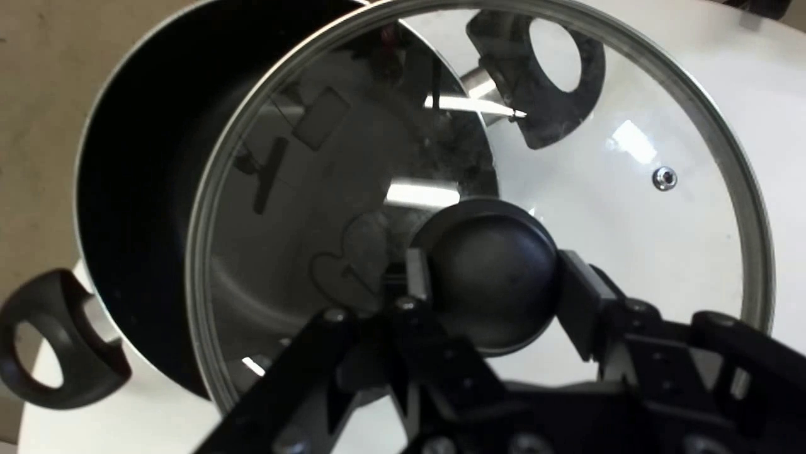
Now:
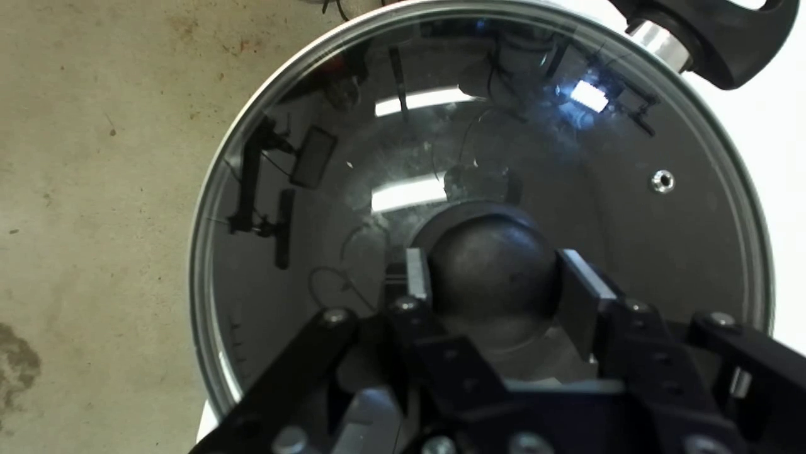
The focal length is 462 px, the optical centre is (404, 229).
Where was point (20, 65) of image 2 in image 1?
out of view
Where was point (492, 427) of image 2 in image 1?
on the gripper
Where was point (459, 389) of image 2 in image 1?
on the gripper
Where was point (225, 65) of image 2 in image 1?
out of view
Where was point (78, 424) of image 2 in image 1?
[20, 235]
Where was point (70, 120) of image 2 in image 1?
out of view
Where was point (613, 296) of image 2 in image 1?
on the gripper
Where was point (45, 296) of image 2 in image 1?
[17, 108]
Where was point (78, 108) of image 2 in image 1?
out of view
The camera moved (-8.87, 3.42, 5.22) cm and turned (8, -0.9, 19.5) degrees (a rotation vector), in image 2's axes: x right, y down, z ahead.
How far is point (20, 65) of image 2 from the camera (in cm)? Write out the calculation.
Match in image 1: out of view, so can't triangulate
Depth by eye ≈ 107.9 cm
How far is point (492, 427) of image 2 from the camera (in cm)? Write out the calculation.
Match in image 1: it moves with the camera, so can't triangulate
Depth by eye ≈ 7.7 cm
